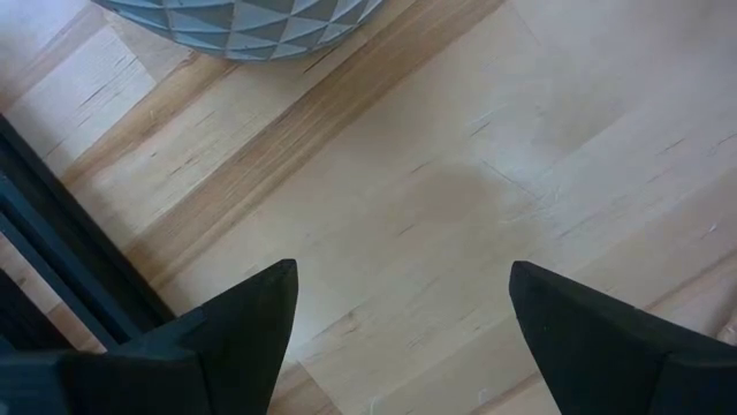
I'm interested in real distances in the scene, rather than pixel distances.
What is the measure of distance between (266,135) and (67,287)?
114 mm

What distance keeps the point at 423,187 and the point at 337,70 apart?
67 mm

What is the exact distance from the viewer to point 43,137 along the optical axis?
0.567ft

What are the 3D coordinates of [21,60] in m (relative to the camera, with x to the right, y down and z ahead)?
(-0.161, -0.070, 0.170)

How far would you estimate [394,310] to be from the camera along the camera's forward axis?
0.182 meters

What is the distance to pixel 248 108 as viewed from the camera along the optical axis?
0.564 ft

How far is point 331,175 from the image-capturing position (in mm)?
180

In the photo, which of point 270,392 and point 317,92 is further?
point 317,92

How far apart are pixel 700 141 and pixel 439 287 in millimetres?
139

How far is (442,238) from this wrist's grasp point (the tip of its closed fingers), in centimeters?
7.4

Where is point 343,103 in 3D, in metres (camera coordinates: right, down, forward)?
(-0.013, -0.050, 0.172)

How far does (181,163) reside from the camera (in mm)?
175

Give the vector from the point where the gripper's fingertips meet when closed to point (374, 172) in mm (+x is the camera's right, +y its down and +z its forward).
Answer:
(-9, -38, 69)

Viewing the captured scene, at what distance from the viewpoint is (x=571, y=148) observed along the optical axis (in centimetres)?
17.4

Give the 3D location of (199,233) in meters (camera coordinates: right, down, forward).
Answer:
(-0.083, 0.010, 0.179)

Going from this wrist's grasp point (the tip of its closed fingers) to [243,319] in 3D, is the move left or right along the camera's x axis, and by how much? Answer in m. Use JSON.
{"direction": "left", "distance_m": 0.035}

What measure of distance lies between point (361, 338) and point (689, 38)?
210 millimetres

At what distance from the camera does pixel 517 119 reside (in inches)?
6.84

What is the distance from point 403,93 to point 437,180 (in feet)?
0.142

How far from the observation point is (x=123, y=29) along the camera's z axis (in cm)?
17.0

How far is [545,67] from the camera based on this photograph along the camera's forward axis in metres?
0.173

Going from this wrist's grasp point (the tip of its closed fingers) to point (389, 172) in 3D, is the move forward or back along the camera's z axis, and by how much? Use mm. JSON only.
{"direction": "forward", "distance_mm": 69}

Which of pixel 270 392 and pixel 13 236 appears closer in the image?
pixel 270 392
